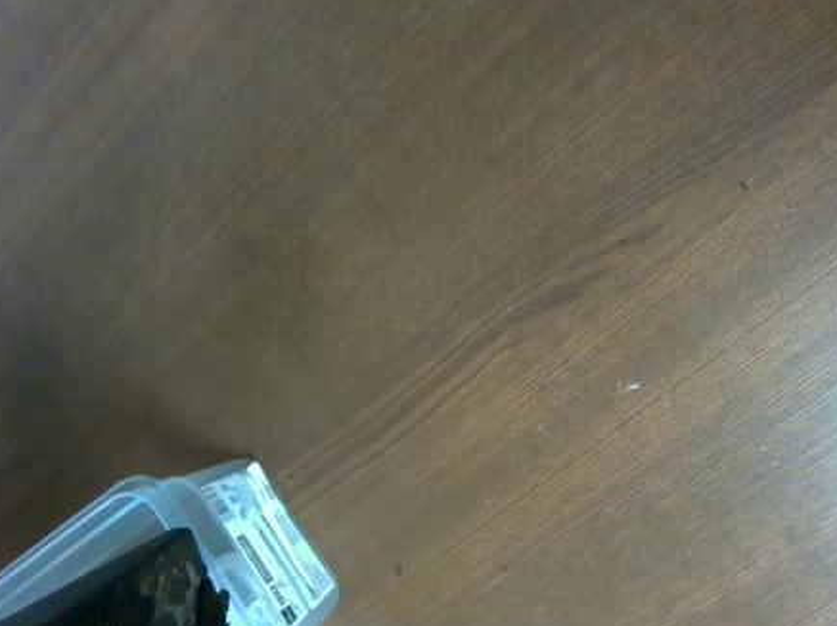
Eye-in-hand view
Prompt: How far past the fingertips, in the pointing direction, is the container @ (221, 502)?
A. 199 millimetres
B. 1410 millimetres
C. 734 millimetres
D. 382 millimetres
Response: A

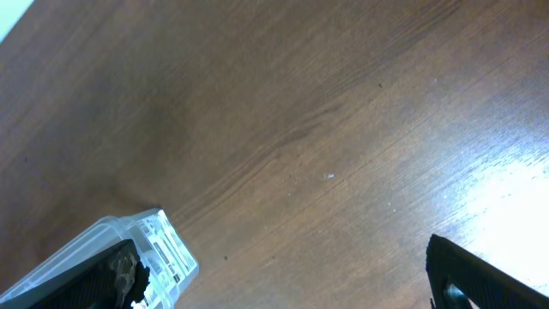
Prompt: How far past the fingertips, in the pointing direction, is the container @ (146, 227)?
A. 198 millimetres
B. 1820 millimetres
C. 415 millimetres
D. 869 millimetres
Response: A

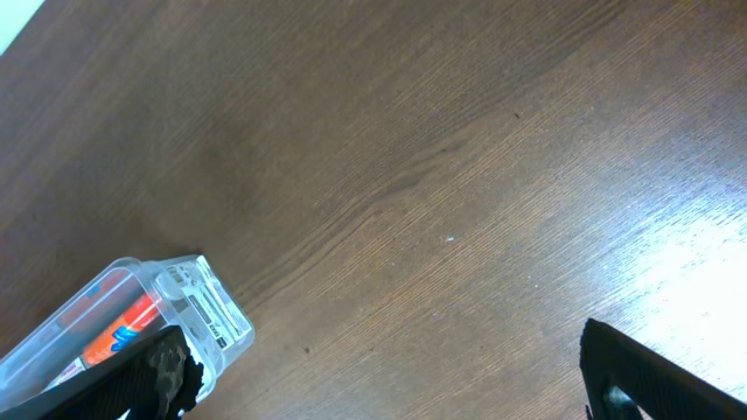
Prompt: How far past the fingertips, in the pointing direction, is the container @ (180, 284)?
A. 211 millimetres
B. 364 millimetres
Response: A

